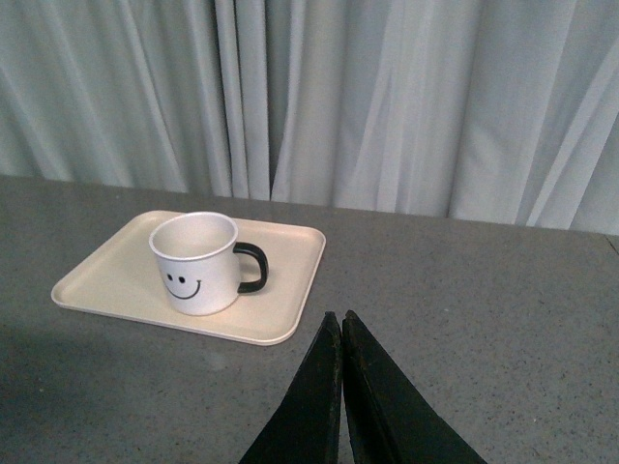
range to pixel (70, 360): 15.2 inches
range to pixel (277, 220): 24.6 inches
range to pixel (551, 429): 12.6 inches
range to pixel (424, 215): 25.6 inches
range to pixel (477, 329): 16.4 inches
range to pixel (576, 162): 20.0 inches
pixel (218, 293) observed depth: 16.5 inches
